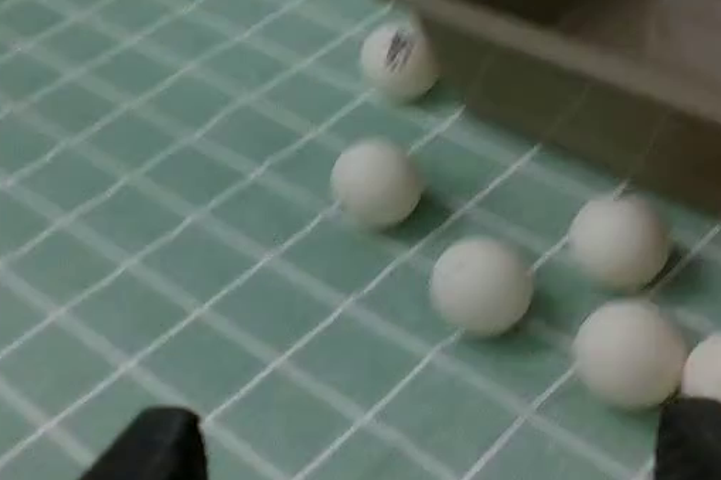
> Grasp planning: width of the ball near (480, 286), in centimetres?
3.9 centimetres
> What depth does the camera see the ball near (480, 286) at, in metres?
0.487 metres
